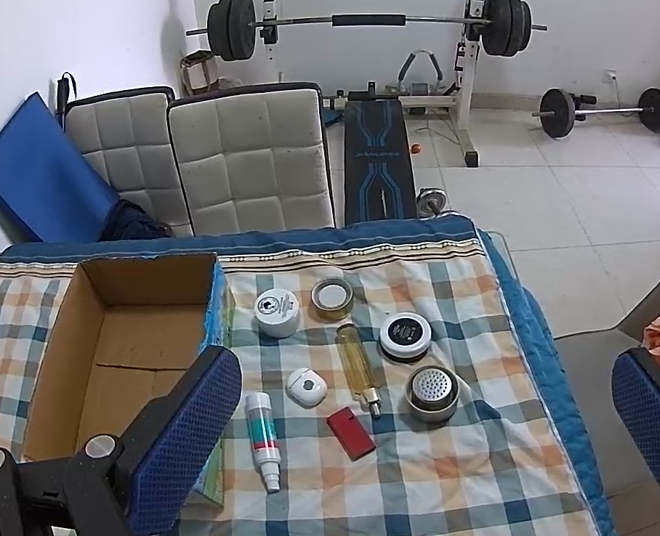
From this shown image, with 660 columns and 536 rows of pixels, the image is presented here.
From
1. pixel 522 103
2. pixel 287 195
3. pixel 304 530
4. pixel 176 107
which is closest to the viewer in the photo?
pixel 304 530

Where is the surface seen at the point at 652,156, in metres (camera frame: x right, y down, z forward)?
(1.950, -0.661, 2.157)

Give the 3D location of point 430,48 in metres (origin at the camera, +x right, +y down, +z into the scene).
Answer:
(0.523, -1.217, 2.222)

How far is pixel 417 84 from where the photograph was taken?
2395 mm

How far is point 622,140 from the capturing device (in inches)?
89.60

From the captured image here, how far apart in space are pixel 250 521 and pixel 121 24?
1743mm

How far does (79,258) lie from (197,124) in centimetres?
45.6

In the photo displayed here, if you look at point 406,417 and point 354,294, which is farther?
point 354,294

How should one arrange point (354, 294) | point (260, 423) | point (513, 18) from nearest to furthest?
point (260, 423) → point (354, 294) → point (513, 18)

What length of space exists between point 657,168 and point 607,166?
0.375m

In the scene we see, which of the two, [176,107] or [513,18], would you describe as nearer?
[176,107]

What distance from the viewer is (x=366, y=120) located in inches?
83.60

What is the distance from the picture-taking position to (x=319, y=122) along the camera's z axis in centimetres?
107.8

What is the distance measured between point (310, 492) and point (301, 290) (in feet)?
1.091

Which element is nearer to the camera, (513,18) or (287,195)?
(287,195)

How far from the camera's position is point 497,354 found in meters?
0.622

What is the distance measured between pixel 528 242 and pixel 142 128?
5.080 feet

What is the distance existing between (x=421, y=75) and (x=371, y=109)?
0.457 meters

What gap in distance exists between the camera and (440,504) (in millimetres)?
493

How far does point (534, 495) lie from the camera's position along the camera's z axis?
1.564 ft

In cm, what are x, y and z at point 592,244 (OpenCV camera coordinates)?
(114.6, -8.7, 172.5)

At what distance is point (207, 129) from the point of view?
1.082m

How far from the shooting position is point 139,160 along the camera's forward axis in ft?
4.068
